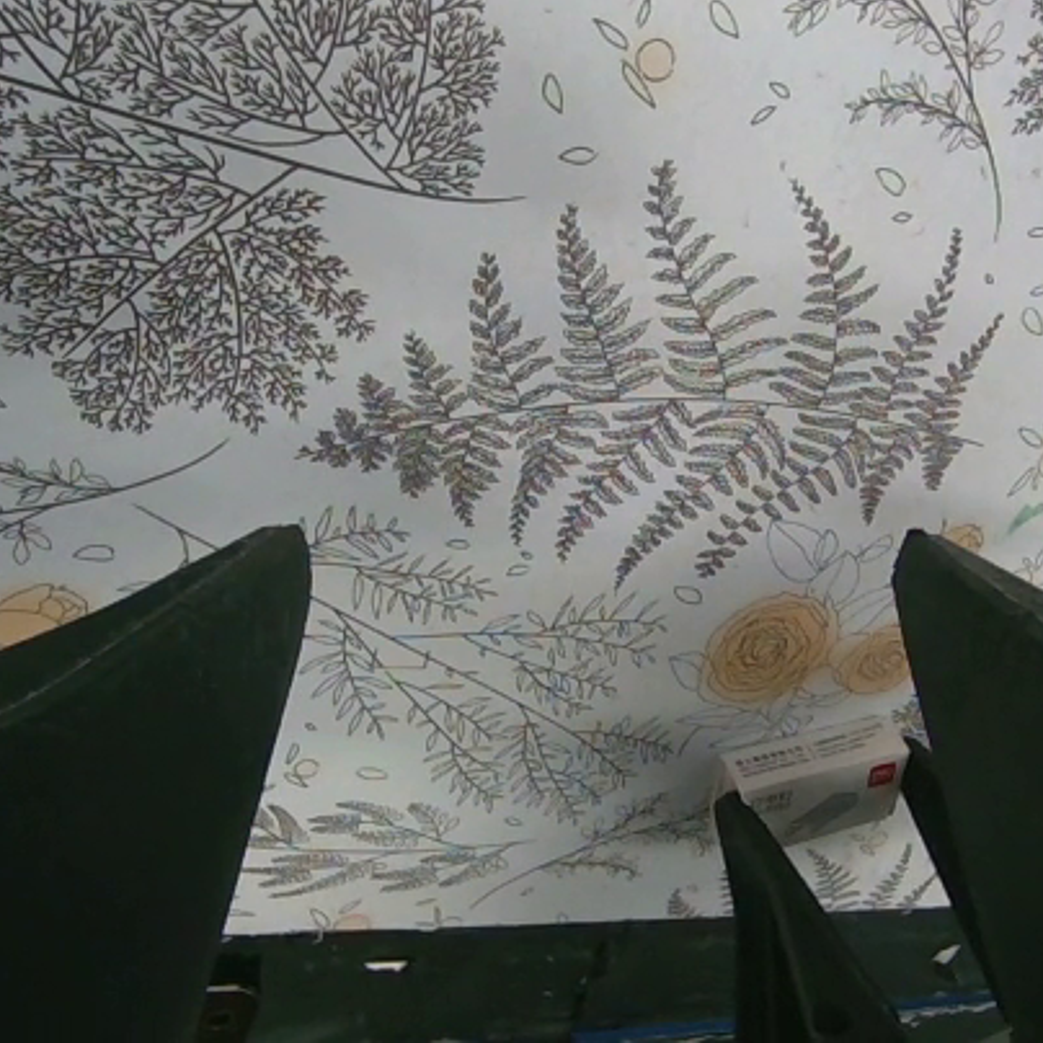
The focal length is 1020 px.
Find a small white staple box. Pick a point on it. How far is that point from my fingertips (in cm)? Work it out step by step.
Where the fingertips would meet: pixel (602, 555), depth ~ 14.9 cm
Small white staple box: pixel (819, 783), depth ~ 28.6 cm
Forward = object depth - fingertip depth = 28.6 - 14.9 = 13.7 cm
Right of the fingertips ~ 6.0 cm
Down from the fingertips ~ 8.1 cm
Distance = sqrt(forward**2 + right**2 + down**2) = sqrt(13.7**2 + 6.0**2 + 8.1**2) = 17.0 cm
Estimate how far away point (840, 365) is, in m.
0.228
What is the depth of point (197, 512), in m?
0.198
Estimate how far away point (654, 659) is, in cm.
26.0
